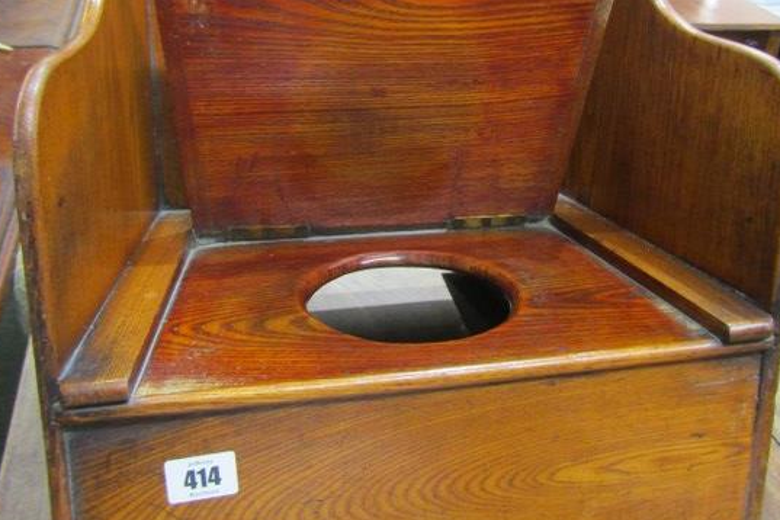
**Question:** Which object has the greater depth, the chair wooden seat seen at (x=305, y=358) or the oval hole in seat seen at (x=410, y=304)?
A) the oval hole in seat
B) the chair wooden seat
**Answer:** A) the oval hole in seat

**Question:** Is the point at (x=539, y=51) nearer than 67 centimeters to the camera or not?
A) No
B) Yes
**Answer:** B) Yes

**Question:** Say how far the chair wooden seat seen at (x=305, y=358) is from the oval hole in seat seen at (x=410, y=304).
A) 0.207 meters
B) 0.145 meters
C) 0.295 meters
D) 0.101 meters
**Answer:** C) 0.295 meters

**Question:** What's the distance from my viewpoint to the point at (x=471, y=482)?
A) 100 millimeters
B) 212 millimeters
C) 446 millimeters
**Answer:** C) 446 millimeters

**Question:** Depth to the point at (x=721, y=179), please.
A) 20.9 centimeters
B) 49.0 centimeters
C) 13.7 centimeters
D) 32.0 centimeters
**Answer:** B) 49.0 centimeters

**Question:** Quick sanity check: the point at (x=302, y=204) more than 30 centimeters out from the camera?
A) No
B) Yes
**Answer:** B) Yes

